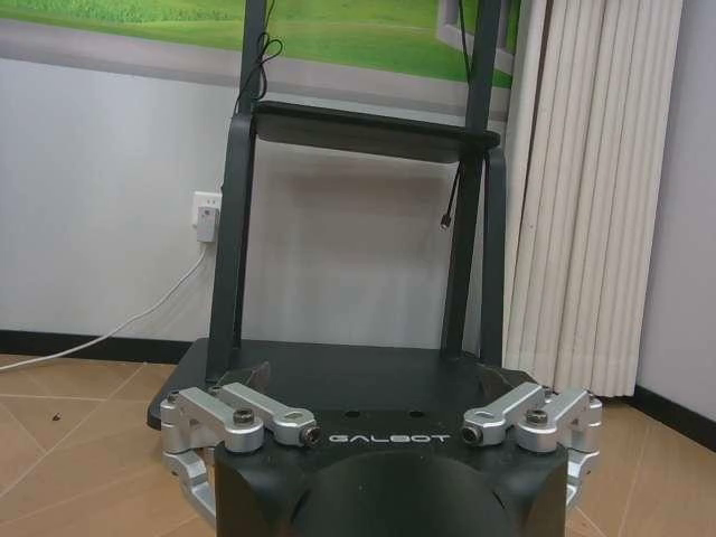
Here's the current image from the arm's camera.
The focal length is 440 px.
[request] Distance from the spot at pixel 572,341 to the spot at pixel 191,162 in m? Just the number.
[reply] 1.024
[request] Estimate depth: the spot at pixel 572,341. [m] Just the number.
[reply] 1.063
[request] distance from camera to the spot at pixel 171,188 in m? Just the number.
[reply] 1.062
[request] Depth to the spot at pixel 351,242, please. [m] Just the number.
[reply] 1.126
